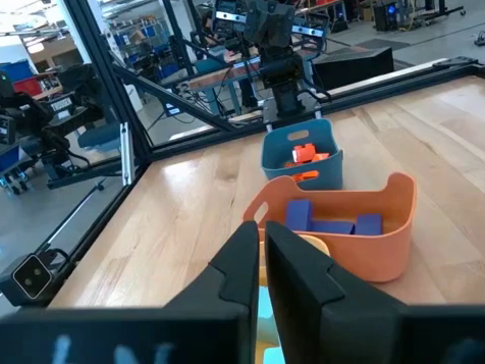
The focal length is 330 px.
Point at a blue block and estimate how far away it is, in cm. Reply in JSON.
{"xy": [370, 220], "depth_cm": 33.2}
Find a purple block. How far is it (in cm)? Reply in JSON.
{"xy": [338, 225], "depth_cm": 34.3}
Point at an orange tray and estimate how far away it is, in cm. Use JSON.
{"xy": [372, 256], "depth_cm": 26.2}
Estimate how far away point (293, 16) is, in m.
0.520
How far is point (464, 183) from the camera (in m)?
0.361
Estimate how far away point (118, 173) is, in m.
0.794
